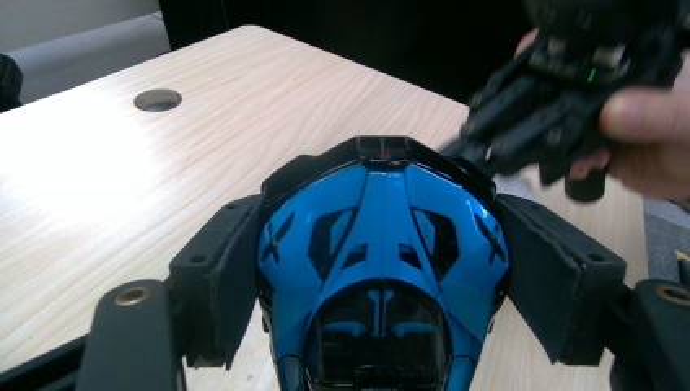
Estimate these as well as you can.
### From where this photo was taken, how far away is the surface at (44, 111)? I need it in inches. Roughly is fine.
Roughly 14 in.

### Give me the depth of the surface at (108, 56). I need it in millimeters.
1461 mm or so.

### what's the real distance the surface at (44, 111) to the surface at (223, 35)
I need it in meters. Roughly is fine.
About 0.27 m.

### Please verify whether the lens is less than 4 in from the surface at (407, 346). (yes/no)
yes

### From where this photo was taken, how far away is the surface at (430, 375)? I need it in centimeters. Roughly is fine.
Around 8 cm.

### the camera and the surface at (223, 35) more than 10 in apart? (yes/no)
yes

